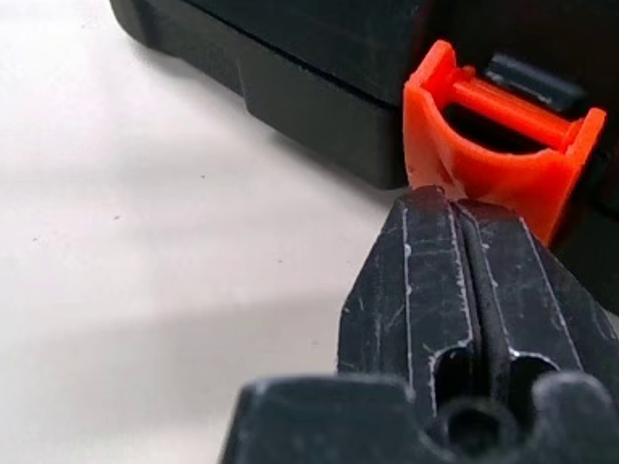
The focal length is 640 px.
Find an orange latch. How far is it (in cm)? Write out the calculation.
Position in the image: (534, 181)
Endpoints: (404, 103), (577, 178)
Size in the image = √((577 - 404)² + (178 - 103)²) = 189 px
Real size ≈ 2.7 cm
Depth = focal length × real size / size in the image = 640 × 2.7 / 189 = 9.1 cm
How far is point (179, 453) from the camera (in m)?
0.098
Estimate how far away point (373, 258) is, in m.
0.078
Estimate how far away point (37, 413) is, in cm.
9.9
